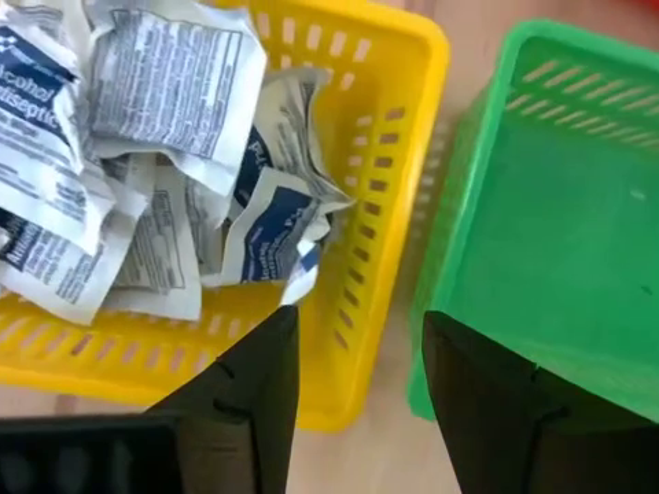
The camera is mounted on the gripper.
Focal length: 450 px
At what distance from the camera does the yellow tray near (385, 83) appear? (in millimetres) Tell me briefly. That's 142 mm.
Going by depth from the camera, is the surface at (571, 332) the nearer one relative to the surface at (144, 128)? nope
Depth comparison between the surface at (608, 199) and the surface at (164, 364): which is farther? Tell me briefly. The surface at (608, 199) is more distant.
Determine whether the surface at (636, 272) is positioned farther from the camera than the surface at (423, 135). yep
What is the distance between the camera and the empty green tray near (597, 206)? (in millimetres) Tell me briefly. Roughly 193 mm.
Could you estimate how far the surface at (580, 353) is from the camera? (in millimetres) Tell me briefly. Somewhere near 202 mm.
